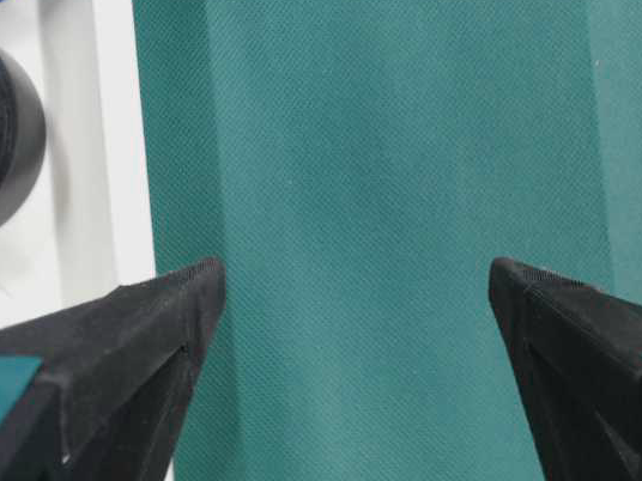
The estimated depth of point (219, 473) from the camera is 23.0 cm.
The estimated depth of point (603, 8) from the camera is 23.6 cm.
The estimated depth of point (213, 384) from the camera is 23.2 cm.
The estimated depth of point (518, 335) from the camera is 14.5 cm.
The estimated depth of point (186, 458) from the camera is 23.1 cm.
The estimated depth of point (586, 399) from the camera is 11.3 cm.
